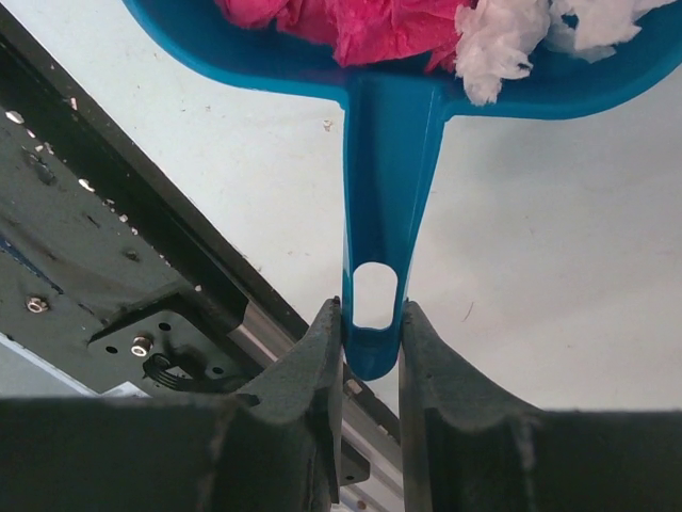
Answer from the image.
depth offset the spot at (128, 259) relative to the spot at (566, 209): 38 mm
depth offset the spot at (345, 489) relative to the spot at (76, 392): 62 mm
depth offset the spot at (151, 337) relative to the spot at (561, 163): 81 mm
range to the spot at (232, 154): 187 mm
